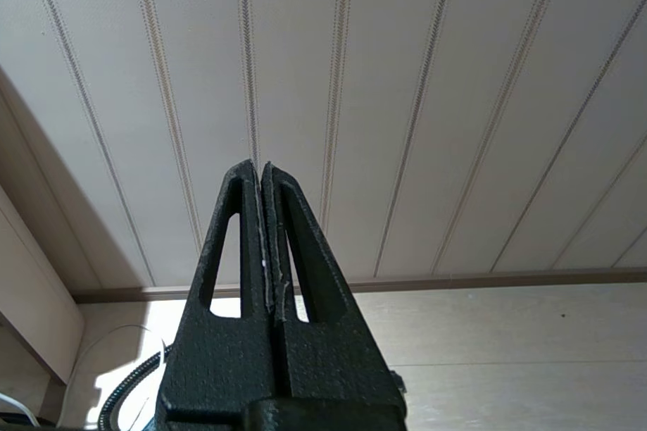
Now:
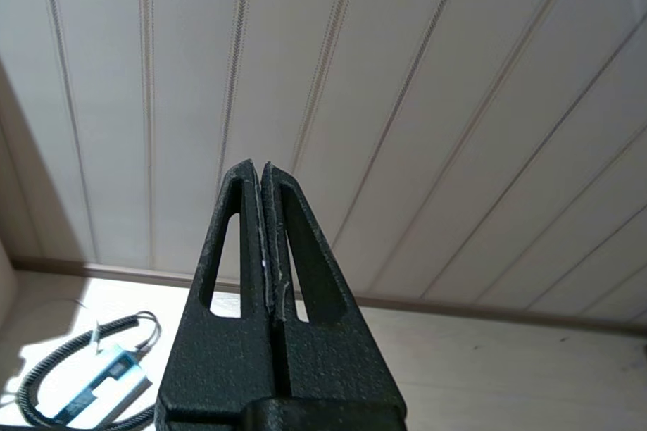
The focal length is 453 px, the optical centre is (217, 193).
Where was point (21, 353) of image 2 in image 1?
[96, 384]
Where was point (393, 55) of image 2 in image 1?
[409, 29]
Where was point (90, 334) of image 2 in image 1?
[158, 356]
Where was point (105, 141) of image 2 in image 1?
[140, 168]
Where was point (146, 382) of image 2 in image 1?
hidden
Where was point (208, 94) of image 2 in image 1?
[229, 104]
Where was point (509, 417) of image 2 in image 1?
[615, 387]
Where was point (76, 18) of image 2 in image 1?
[91, 57]
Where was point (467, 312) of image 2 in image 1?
[544, 279]
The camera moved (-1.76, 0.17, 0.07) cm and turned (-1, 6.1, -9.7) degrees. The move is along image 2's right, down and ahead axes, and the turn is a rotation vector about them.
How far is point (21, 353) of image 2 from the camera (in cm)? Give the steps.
Same point in image 1: (96, 384)
Lens distortion: small
With the camera's turn undone = (96, 384) rotated by (1, -6.1, 9.7) degrees = (13, 354)
Disparity in x = 13 - 21 = -8 px, too small to triangulate
Depth by eye ~ 95.5 cm
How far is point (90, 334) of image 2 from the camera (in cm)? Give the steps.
Same point in image 1: (158, 356)
Lens distortion: small
With the camera's turn undone = (158, 356) rotated by (1, -6.1, 9.7) degrees = (82, 334)
Disparity in x = 82 - 90 = -8 px, too small to triangulate
Depth by eye ~ 98.2 cm
